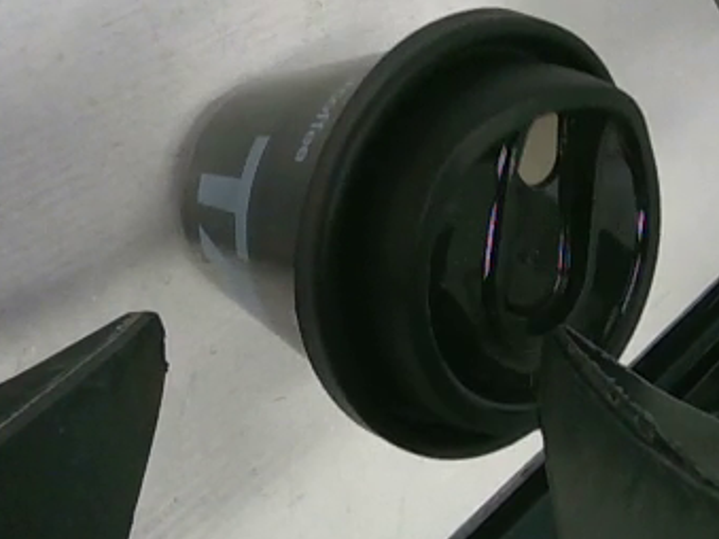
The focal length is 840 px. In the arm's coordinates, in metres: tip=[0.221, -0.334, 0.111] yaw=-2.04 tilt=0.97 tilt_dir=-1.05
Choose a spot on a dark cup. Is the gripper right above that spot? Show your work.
Dark cup: pixel (367, 206)
Where the gripper would land: (344, 338)
Offset right in the image: about 0.003 m
Offset up in the image: about 0.024 m
Image right, in the arm's axes = (cos(yaw), sin(yaw)) = (cos(-2.04), sin(-2.04)) = (-0.452, -0.892)
Image up, in the arm's axes = (-sin(yaw), cos(yaw)) = (0.892, -0.452)
Move = offset right * image right + offset up * image up = 0.003 * (-0.452, -0.892) + 0.024 * (0.892, -0.452) = (0.020, -0.014) m
Target = tip + move = (0.221, -0.334) + (0.020, -0.014) = (0.241, -0.348) m
Distance to move = sqrt(0.020^2 + (-0.014)^2) = 0.024 m
Lined up (within 0.02 m)? 0.024 >= 0.02, so no
